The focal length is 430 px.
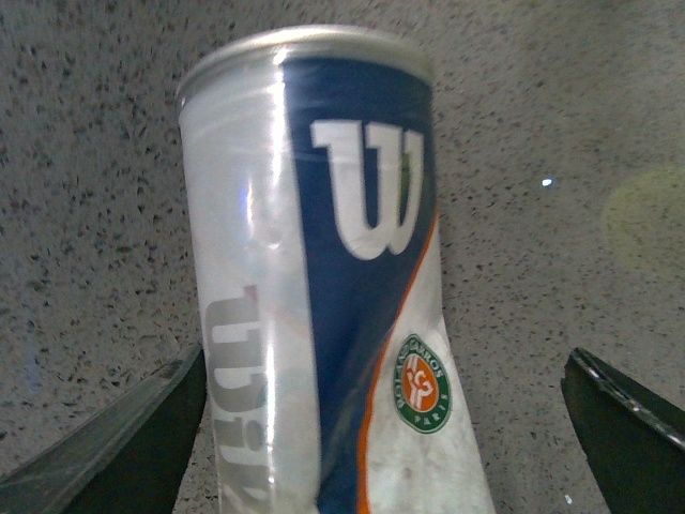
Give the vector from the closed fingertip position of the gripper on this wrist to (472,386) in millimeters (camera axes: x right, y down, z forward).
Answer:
(45, 28, 74)

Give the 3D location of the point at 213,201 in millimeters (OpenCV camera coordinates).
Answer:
(-26, -12, 87)

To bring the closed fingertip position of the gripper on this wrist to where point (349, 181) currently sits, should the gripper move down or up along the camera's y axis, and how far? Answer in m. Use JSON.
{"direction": "up", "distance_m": 0.038}

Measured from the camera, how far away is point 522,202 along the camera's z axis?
0.19 meters

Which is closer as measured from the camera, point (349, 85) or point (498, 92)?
point (349, 85)

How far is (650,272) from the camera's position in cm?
21.2

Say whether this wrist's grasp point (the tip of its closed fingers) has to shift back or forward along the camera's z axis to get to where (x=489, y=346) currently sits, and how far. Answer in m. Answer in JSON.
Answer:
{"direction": "forward", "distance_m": 0.078}

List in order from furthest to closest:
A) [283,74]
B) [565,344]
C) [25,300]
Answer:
[565,344] > [25,300] > [283,74]

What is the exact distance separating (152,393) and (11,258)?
0.08 metres

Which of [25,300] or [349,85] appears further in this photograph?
[25,300]

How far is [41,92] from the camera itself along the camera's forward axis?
0.13m

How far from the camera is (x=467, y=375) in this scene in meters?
0.17

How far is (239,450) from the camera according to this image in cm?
8.5

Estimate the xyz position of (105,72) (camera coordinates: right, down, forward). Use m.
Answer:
(-0.078, -0.062, 0.138)

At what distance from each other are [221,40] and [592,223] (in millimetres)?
182

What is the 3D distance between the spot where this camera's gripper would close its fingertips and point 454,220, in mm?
96

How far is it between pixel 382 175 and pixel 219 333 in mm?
47

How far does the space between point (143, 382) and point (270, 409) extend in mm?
25

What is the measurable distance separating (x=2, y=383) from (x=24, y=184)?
0.06 metres

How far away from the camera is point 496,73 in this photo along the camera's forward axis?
0.639 feet

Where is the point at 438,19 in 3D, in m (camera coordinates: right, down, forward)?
(0.042, -0.107, 0.187)

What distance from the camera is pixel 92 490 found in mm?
62

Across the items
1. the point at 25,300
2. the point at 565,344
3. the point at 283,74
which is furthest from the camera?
the point at 565,344

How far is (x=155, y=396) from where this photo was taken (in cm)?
7.8

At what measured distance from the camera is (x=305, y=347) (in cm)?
8.3
